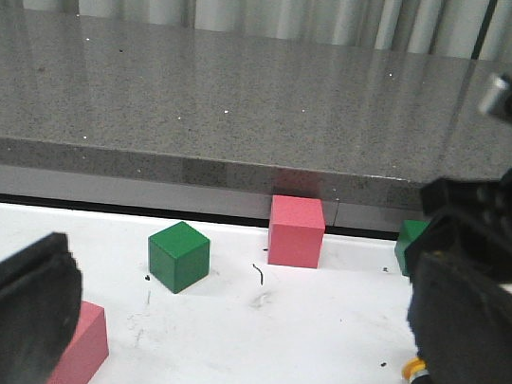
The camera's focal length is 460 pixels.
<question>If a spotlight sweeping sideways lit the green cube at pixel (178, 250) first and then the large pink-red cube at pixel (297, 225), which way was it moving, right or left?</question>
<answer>right</answer>
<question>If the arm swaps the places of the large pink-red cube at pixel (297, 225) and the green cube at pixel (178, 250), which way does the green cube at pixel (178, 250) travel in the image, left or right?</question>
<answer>right</answer>
